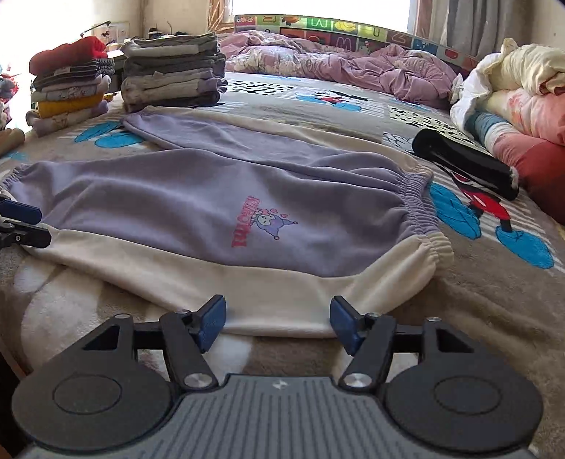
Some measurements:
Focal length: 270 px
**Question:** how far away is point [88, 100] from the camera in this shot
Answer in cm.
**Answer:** 50.1 centimeters

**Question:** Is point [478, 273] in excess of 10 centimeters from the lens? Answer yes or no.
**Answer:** yes

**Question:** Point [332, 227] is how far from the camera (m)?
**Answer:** 0.208 meters

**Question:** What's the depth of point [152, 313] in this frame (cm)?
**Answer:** 14.7 centimeters

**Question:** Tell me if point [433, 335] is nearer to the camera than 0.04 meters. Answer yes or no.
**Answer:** no

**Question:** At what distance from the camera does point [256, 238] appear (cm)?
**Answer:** 19.4 centimeters

